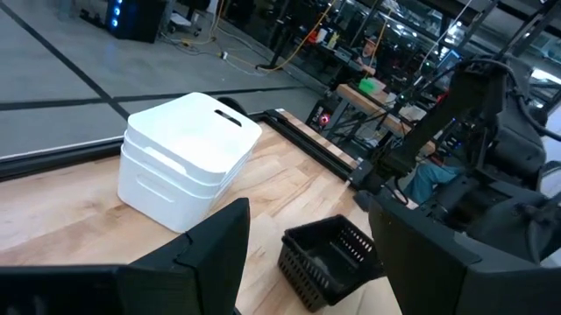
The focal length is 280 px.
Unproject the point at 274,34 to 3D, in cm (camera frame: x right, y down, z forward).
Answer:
(-13.9, -202.2, 454.6)

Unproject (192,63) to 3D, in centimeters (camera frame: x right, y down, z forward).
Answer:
(-111.9, -119.1, 347.6)

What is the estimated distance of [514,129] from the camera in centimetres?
33.1

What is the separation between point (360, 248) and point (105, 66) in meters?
2.800

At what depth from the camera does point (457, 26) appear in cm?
360.6

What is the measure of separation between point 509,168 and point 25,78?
103.07 inches

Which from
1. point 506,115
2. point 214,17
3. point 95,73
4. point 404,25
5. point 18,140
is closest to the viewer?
point 506,115

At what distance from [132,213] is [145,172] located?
0.246 ft

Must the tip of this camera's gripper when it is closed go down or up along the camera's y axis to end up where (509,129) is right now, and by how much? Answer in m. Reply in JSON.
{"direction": "up", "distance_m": 0.055}

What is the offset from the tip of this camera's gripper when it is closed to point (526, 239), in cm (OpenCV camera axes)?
(21.7, 5.5, 15.2)

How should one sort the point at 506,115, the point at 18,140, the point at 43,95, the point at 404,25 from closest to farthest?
the point at 506,115 → the point at 18,140 → the point at 43,95 → the point at 404,25

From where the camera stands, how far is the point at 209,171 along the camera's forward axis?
0.342m

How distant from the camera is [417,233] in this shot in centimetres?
7.3

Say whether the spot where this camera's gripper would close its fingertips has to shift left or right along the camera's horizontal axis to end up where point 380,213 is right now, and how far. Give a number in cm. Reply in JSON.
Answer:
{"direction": "right", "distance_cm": 2.2}

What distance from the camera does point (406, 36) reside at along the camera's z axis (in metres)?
3.779

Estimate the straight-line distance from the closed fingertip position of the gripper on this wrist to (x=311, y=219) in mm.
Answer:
483

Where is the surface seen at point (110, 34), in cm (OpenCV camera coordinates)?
(-188.1, -137.2, 306.2)

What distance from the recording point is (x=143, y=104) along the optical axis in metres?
2.295

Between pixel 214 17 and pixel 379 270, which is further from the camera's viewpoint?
pixel 214 17

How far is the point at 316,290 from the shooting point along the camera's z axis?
37.0cm

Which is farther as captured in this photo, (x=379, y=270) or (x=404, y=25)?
(x=404, y=25)

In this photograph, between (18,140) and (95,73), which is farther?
(95,73)

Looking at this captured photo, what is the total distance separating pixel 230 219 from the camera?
8.4 cm

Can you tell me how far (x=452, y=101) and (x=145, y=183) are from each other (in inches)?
22.51

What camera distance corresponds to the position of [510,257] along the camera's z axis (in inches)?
2.38

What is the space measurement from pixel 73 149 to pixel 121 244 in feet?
0.576

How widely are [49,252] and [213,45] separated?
4577 millimetres
